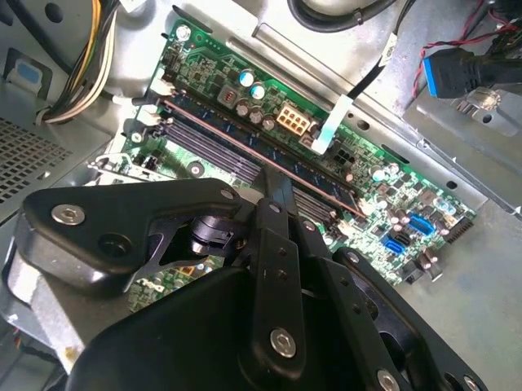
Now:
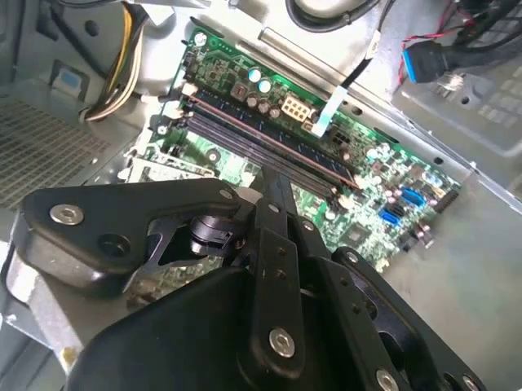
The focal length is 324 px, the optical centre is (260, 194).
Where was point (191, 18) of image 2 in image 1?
[173, 7]
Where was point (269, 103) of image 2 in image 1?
[262, 112]
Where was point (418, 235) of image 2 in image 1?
[425, 266]
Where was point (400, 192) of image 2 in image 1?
[407, 219]
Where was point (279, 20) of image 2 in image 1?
[278, 15]
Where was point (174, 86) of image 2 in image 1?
[152, 88]
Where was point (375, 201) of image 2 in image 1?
[378, 227]
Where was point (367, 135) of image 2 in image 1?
[374, 153]
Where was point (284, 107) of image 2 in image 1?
[279, 118]
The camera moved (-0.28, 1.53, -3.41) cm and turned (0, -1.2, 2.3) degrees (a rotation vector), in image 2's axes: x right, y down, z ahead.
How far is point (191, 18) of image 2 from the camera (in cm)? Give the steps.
Match in image 1: (173, 7)
Lens distortion: small
Corrected for the turn = (173, 7) rotated by (0, 1.2, -2.3) degrees = (173, 12)
Shift in x = 173 - 191 = -18 px
Pixels from centre = 173 - 260 = -87 px
Depth = (focal length * move right - pixels from centre * move ahead) / shift = (324 * (-0.28) - (-87) * (-3.41)) / (-18) = (-90.72 - 296.67) / (-18) = -387.39 / (-18) = 21.5 cm
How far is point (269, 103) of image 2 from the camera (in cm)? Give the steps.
Match in image 1: (262, 112)
Lens distortion: small
Corrected for the turn = (262, 112) rotated by (0, 1.2, -2.3) degrees = (265, 112)
Shift in y = 112 - 103 = 9 px, too small to triangulate
Estimated depth ~ 23.0 cm
